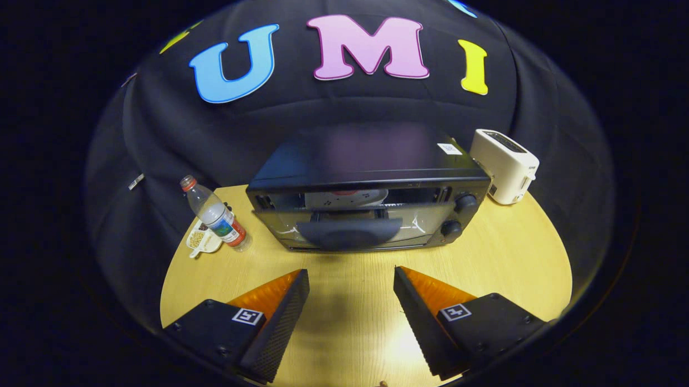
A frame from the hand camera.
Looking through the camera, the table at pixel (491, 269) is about 0.22 metres away.
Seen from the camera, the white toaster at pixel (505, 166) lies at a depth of 0.29 metres.
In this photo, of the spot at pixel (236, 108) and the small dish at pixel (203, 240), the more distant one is the spot at pixel (236, 108).
